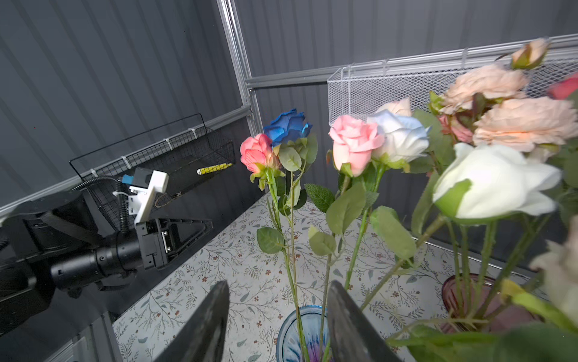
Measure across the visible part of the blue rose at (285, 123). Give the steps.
Physical span ≈ 3.7 cm
Edges: (281, 113), (292, 140)
Span in the image = √((292 - 281)² + (140 - 113)²) = 29 px
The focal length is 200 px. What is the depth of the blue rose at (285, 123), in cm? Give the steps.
Distance from the camera = focal length × physical span / span in the image = 200 × 3.7 / 29 = 25.5 cm
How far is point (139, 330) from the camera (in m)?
0.552
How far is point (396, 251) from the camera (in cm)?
19.0
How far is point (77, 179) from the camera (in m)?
0.506
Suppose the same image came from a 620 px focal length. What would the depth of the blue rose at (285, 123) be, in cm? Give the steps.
Distance from the camera = focal length × physical span / span in the image = 620 × 3.7 / 29 = 79.1 cm
